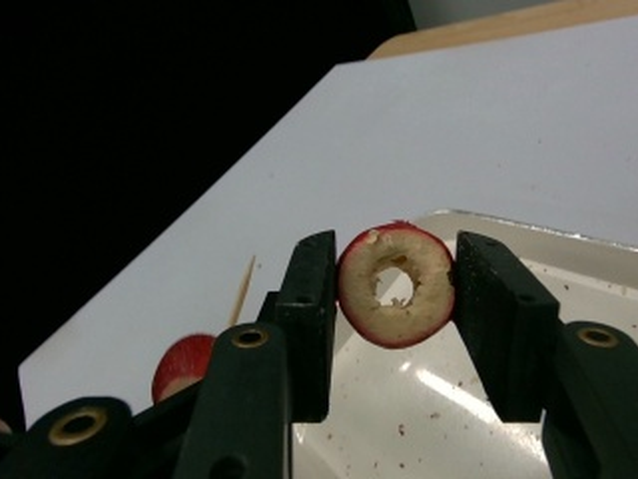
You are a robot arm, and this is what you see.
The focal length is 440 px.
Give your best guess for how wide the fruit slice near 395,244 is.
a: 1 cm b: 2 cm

b

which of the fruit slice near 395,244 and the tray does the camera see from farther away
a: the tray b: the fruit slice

a

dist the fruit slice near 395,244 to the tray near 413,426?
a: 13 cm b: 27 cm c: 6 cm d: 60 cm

a

